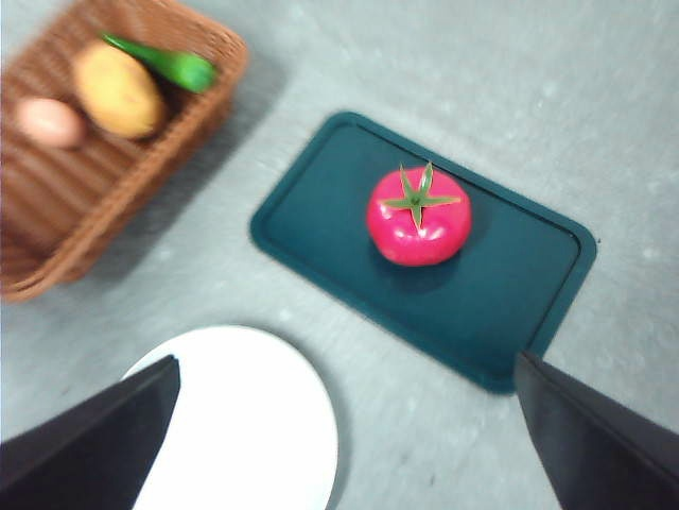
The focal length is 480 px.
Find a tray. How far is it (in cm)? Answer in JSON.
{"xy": [491, 303], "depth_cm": 38.8}
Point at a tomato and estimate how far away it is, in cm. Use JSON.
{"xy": [418, 218], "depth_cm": 34.4}
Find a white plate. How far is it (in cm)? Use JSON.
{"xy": [250, 443], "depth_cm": 36.6}
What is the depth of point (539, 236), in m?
0.405
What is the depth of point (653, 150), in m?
0.429
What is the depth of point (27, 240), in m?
0.434
